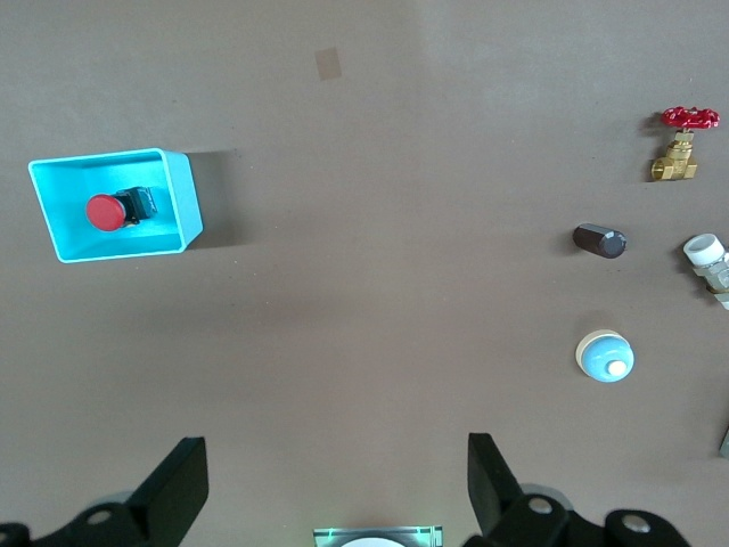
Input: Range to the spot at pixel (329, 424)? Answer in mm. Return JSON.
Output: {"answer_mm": 610}
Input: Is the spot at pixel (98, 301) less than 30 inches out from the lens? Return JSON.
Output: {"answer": true}
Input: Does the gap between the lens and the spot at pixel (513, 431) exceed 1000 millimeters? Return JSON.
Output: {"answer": false}
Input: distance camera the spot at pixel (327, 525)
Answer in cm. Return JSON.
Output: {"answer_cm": 66.6}
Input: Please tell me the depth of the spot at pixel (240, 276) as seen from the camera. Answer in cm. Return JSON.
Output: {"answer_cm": 54.8}
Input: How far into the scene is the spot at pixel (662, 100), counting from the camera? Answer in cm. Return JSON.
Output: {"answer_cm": 47.0}
